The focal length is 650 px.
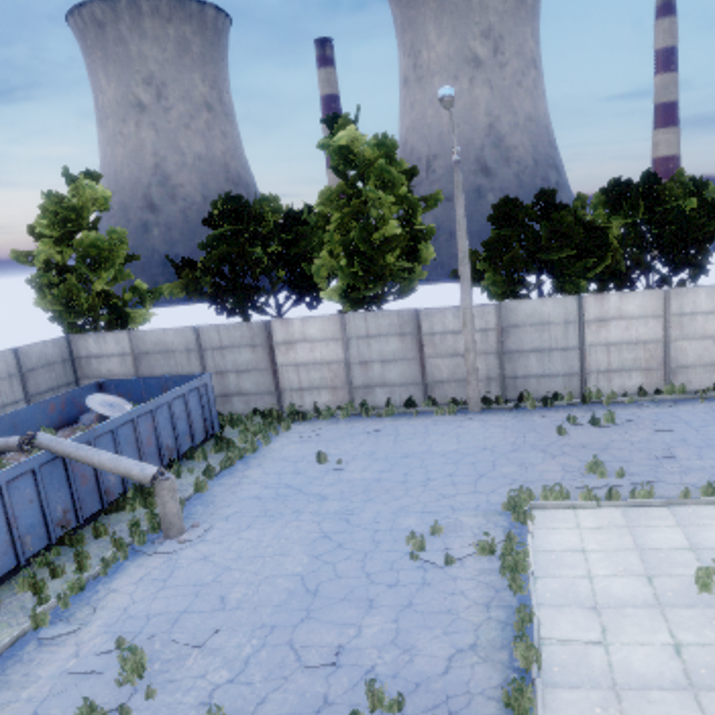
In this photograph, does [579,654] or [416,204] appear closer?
[579,654]

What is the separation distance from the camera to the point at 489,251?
2545 centimetres

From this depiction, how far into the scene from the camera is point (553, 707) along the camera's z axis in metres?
8.15

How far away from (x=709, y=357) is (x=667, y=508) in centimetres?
1066

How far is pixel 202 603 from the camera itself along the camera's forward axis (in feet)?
39.6

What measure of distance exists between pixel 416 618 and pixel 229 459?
1066 centimetres

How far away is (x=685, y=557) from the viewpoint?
11410 millimetres

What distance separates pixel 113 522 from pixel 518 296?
686 inches

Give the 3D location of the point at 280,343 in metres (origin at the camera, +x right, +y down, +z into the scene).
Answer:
(-2.88, -0.47, 25.47)

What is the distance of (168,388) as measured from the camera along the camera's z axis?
2383 centimetres

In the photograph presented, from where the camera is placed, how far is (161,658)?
34.3 feet

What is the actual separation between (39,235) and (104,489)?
15.6 m

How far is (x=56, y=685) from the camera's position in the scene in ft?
33.2

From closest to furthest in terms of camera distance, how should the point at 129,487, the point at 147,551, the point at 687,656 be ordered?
the point at 687,656, the point at 147,551, the point at 129,487

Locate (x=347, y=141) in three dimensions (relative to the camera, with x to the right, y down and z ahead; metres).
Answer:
(-0.28, -8.04, 25.19)

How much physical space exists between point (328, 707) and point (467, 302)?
1556 centimetres

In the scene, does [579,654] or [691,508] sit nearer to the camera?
[579,654]

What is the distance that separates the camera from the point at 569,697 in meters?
8.29

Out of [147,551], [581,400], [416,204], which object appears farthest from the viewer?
[416,204]

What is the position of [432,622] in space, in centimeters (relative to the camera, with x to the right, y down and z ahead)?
(127, 440, 1047)

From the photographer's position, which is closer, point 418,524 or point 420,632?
point 420,632

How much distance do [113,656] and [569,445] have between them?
12805 mm

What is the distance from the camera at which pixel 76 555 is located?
1440cm
